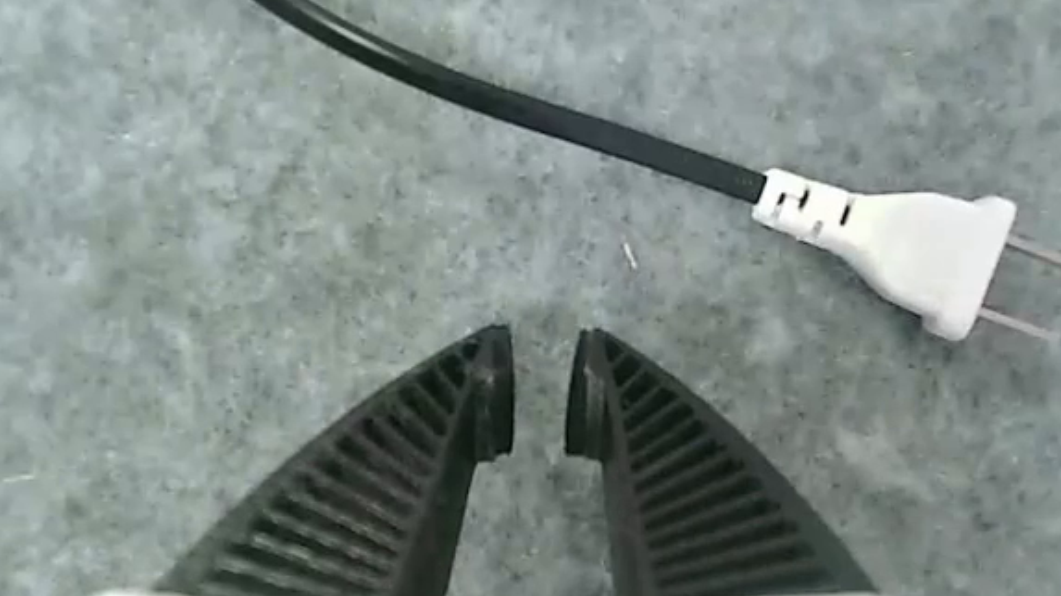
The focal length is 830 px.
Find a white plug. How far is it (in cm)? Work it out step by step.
Position in the image: (926, 248)
Edges: (909, 310), (924, 192)
Span in the image = sqrt((924 - 909)^2 + (310 - 192)^2) = 119 px
True span: about 1.9 cm
Depth = focal length * true span / span in the image = 830 * 1.9 / 119 = 13.3 cm
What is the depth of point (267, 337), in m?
0.133
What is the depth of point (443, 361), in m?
0.116
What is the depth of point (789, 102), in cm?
14.7
